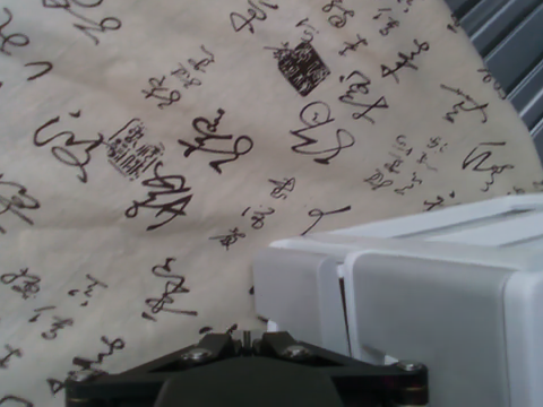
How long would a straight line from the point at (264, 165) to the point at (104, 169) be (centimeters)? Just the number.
10.2
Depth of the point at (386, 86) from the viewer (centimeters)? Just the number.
37.7
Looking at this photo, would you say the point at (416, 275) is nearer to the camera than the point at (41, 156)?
Yes
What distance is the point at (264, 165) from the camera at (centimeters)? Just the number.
33.8
